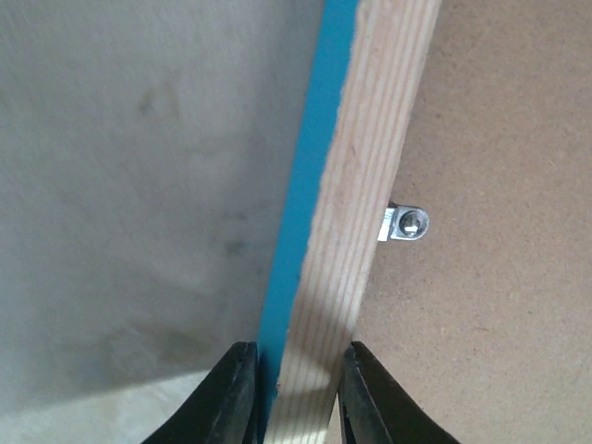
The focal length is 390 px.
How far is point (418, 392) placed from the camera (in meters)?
0.119

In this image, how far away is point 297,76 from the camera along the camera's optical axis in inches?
3.26

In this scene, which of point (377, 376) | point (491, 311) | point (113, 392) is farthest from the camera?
point (491, 311)

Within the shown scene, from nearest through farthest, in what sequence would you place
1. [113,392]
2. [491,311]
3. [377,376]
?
[377,376] → [113,392] → [491,311]

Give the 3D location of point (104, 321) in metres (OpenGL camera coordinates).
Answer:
(-0.044, -0.023, -0.088)

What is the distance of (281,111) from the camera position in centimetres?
8.5

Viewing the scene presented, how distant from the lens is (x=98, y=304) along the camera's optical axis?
8.6 centimetres

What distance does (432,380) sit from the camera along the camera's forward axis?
119 millimetres

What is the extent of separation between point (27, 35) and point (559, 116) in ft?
0.416

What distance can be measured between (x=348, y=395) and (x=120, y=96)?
2.98 inches

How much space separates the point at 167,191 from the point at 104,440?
67 millimetres

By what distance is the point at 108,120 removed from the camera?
0.076 meters

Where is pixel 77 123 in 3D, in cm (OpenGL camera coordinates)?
(-4.3, 1.9, -7.5)

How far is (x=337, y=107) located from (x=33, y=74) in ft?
0.184

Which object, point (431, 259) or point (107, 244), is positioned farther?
point (431, 259)

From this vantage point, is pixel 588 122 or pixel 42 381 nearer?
pixel 42 381

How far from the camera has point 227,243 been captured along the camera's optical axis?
0.296 feet

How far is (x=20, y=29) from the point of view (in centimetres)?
6.8

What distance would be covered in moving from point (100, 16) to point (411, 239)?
7.9 centimetres

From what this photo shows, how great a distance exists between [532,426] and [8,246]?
17.2 centimetres

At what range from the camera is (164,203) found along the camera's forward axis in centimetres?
8.4

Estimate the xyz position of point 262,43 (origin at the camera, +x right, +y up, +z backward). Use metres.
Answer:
(-0.007, 0.036, -0.079)

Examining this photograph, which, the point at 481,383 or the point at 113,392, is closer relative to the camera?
the point at 113,392
